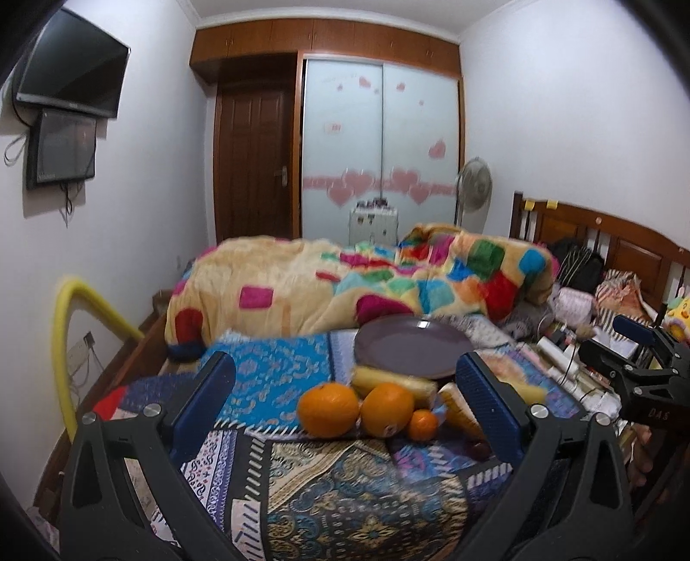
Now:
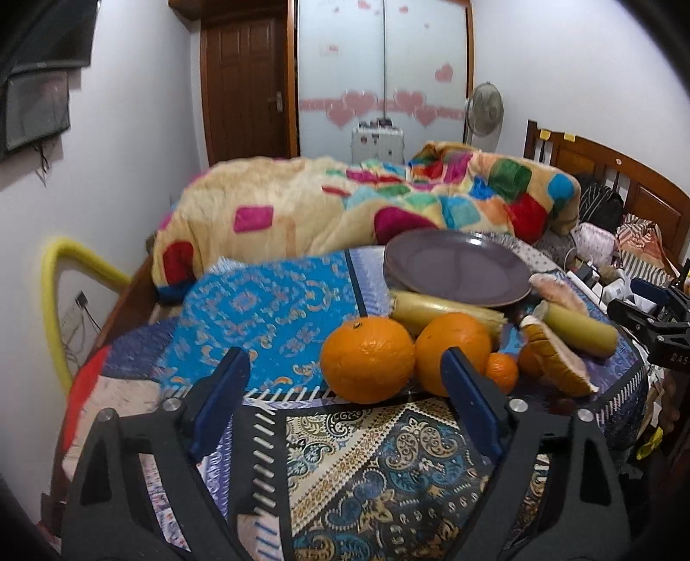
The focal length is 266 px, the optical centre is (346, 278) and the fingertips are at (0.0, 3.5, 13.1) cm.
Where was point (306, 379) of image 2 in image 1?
[289, 422]
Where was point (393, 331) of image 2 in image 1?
[344, 391]
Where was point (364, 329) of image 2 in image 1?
[325, 389]
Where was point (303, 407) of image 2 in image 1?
[285, 438]
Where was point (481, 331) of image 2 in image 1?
[404, 395]
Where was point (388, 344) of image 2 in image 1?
[338, 398]
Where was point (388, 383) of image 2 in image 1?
[338, 424]
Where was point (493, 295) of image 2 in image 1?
[435, 369]
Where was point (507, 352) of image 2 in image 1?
[436, 410]
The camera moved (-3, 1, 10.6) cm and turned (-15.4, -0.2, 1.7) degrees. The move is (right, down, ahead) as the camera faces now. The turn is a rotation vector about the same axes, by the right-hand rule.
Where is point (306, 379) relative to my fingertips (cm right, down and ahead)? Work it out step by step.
Same point in image 1: (289, 422)
Lens distortion: too large to triangulate
Depth ≈ 19.8 cm
Right of the camera ≈ -3.1 cm
Down from the camera ≈ 8.0 cm
From the fingertips = (right, down, depth) − fingertips = (-3.1, 8.0, 19.8) − (0.0, 3.5, 13.1) = (-3.1, 4.5, 6.7) cm
Between the fingers? no
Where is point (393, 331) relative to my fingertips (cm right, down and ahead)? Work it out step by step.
Same point in image 1: (344, 391)
Lens distortion: small
Without the rotation = (344, 391) rotated by (15.4, 0.2, -1.7) degrees = (347, 314)
Disparity in x = 347 − 393 = -46 px
Pixels from centre = 347 − 346 = 1 px
Depth = (focal length × move right − pixels from centre × move ahead) / disparity = (266 × (-3) − 1 × 10.6) / (-46) = (-798 − 10.6) / (-46) = -808.6 / (-46) = 17.6 cm
Right of the camera = (x − centre x) × depth / focal length = (393 − 346) × 17.6 / 266 = 3.1 cm
Down from the camera = (y − centre y) × depth / focal length = (331 − 278) × 17.6 / 266 = 3.5 cm
From the fingertips = (right, down, depth) − fingertips = (3.1, 3.5, 17.6) − (0.0, 3.5, 13.1) = (3.1, 0.0, 4.5) cm
Between the fingers? no
